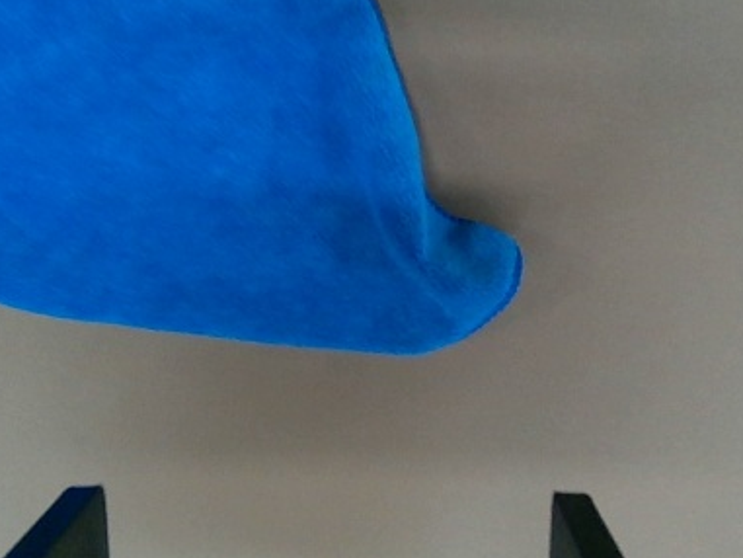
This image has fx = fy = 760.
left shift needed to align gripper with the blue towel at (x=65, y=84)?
Yes
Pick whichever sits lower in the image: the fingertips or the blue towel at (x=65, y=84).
In the image, the fingertips appear lower than the blue towel at (x=65, y=84).
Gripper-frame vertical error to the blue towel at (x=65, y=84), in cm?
You'd move 10.3 cm up.
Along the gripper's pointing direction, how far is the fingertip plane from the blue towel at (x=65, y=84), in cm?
15.3 cm more.
